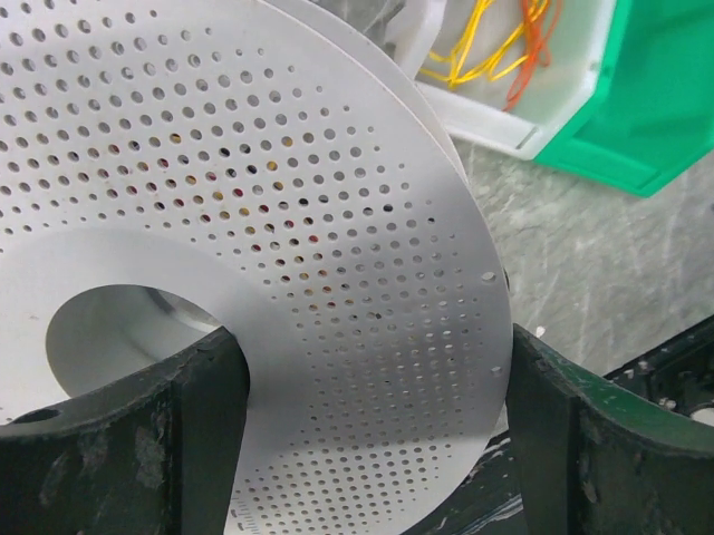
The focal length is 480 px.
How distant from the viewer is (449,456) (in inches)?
5.44

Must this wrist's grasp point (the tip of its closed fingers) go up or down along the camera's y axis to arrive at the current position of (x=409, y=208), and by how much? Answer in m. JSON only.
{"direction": "up", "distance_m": 0.032}

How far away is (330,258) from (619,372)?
1.395 feet

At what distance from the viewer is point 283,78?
9.9 centimetres

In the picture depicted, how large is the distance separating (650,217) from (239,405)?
42.7cm

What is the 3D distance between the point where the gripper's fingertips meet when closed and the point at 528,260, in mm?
275

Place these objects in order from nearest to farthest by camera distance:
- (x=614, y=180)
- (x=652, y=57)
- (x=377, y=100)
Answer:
(x=377, y=100), (x=614, y=180), (x=652, y=57)

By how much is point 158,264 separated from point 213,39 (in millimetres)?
53

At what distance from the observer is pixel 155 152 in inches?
4.33

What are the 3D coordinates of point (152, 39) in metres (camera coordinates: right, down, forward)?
(-0.041, -0.046, 0.100)

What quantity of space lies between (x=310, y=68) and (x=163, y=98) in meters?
0.033

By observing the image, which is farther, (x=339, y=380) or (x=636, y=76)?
(x=636, y=76)

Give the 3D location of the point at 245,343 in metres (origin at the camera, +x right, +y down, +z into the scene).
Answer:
(-0.029, 0.020, 0.128)

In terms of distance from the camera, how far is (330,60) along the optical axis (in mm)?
96

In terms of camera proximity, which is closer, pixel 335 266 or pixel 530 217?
pixel 335 266

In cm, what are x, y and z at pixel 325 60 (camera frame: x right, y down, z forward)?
(-0.6, -4.1, 9.6)

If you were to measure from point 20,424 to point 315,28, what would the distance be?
8.7 centimetres

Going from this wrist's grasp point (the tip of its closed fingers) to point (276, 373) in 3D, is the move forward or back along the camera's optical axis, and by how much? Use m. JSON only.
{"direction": "back", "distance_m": 0.019}

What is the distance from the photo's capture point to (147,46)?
101mm

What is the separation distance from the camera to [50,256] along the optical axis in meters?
0.120

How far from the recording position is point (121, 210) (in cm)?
11.6

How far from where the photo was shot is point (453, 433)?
134 mm

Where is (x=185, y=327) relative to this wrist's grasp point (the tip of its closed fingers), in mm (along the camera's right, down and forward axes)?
(-62, 1, 11)

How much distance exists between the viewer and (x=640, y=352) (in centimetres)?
44.0

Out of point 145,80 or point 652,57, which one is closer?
point 145,80

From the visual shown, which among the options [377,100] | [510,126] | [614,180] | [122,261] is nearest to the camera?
[377,100]

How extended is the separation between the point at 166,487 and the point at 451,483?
8.5 cm
